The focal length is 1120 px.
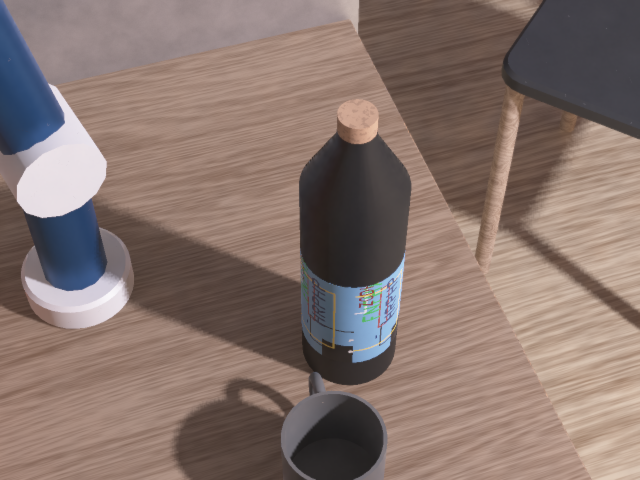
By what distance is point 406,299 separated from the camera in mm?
1089

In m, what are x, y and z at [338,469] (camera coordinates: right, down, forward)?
(0.016, 0.200, 0.973)

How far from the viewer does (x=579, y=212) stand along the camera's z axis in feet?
6.46

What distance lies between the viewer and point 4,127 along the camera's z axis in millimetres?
868

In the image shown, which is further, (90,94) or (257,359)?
(90,94)

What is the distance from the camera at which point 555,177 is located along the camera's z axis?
79.44 inches

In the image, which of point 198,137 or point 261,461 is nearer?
point 261,461

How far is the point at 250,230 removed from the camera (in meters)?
1.14

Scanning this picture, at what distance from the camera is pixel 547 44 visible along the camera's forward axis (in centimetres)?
155.9

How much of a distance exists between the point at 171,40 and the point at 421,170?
1.077ft

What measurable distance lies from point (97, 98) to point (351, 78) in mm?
288

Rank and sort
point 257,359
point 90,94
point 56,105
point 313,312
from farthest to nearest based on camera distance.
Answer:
point 90,94 > point 257,359 > point 313,312 > point 56,105

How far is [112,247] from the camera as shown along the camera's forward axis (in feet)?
3.56

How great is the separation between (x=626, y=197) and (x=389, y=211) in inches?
48.94

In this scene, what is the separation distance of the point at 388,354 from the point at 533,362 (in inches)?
31.97

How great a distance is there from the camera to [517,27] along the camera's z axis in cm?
226.4

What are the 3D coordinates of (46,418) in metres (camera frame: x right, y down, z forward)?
(-0.247, 0.161, 1.008)

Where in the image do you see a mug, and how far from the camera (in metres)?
[333, 437], 0.991 metres
